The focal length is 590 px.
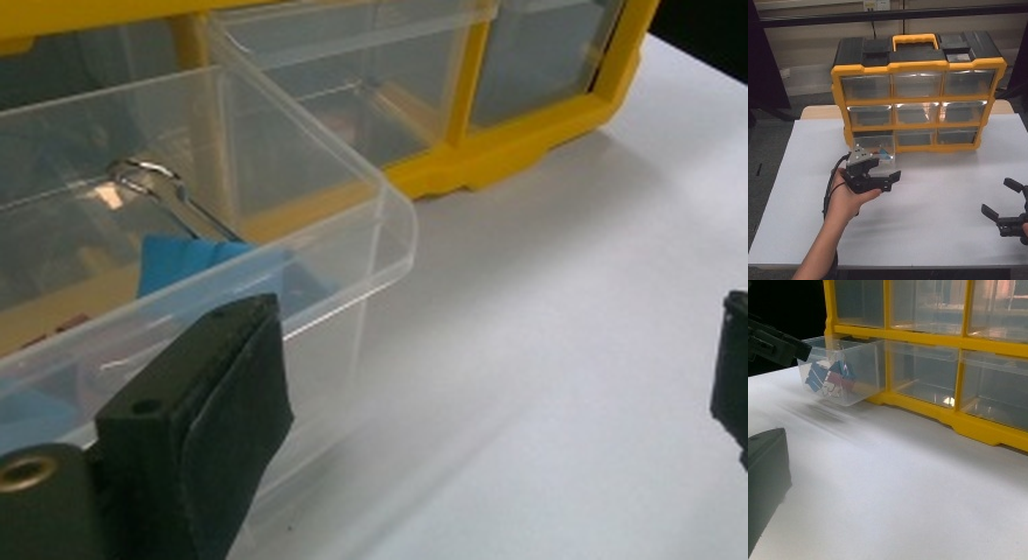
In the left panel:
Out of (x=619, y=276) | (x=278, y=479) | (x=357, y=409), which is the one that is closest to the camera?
(x=278, y=479)

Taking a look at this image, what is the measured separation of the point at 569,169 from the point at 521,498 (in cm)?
20.4

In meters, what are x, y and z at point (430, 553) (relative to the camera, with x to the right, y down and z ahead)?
(0.017, 0.082, 0.174)

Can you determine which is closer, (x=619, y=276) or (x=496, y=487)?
(x=496, y=487)

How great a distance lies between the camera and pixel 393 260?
0.424ft

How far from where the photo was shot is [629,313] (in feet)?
0.83

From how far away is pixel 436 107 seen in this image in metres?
0.27

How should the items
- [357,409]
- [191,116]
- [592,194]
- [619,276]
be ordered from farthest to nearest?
1. [592,194]
2. [619,276]
3. [357,409]
4. [191,116]

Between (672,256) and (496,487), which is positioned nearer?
(496,487)

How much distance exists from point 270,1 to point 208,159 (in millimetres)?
49

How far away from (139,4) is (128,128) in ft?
0.10

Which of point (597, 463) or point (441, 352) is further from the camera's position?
point (441, 352)

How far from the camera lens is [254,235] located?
0.652 ft

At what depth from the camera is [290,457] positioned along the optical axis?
0.19 m

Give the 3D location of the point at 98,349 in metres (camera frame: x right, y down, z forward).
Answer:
(-0.041, 0.011, 0.094)

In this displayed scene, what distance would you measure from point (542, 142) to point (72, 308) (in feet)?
0.78

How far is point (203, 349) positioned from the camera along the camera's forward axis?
0.264 feet

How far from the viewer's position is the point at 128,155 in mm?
166

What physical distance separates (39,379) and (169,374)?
0.105 ft

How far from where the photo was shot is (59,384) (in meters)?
0.10

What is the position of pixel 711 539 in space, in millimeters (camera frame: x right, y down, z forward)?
(113, 87, 183)

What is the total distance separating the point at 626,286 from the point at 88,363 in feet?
0.77

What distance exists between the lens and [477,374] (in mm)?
223
